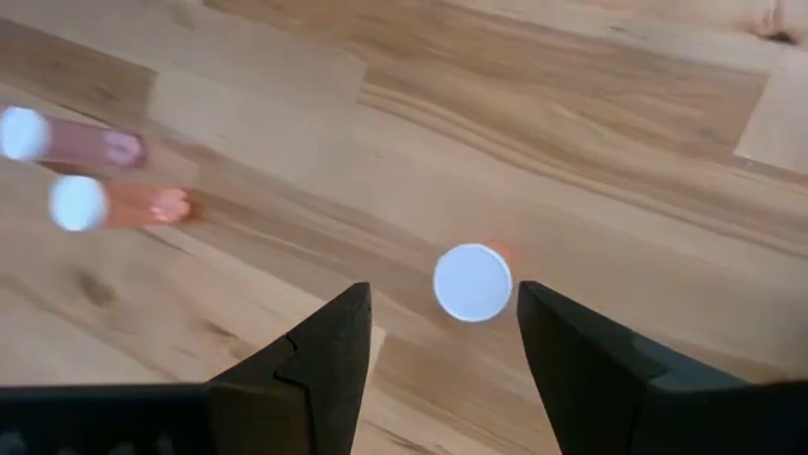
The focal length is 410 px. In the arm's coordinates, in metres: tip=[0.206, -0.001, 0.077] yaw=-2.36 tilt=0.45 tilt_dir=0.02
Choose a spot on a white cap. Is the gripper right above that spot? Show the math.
White cap: at (472, 283)
Where the gripper would land: (473, 278)
Gap right in the picture ≈ 0.000 m
Gap up in the picture ≈ -0.001 m
Picture right, in the arm's axes = (cos(yaw), sin(yaw)) = (cos(-2.36), sin(-2.36)) = (-0.710, -0.704)
Picture up, in the arm's axes = (-sin(yaw), cos(yaw)) = (0.704, -0.710)
Move = gap right × picture right + gap up × picture up = 0.000 × (-0.710, -0.704) + (-0.001) × (0.704, -0.710) = (-0.001, 0.001) m
Goal = tip + move = (0.206, -0.001) + (-0.001, 0.001) = (0.205, 0.000) m
Length of the move = √((-0.001)² + 0.001²) = 0.001 m
Lined up (within 0.02 m)? 0.001 < 0.02, so yes
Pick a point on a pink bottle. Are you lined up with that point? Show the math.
Pink bottle: at (41, 138)
Where the gripper would land: (473, 278)
Gap right in the picture ≈ -0.217 m
Gap up in the picture ≈ 0.057 m
Picture right, in the arm's axes = (cos(yaw), sin(yaw)) = (cos(-2.36), sin(-2.36)) = (-0.710, -0.704)
Picture up, in the arm's axes = (-sin(yaw), cos(yaw)) = (0.704, -0.710)
Move = gap right × picture right + gap up × picture up = -0.217 × (-0.710, -0.704) + 0.057 × (0.704, -0.710) = (0.194, 0.112) m
Goal = tip + move = (0.206, -0.001) + (0.194, 0.112) = (0.400, 0.111) m
Length of the move = √(0.194² + 0.112²) = 0.224 m
Lined up (within 0.02 m)? 0.224 ≥ 0.02, so no
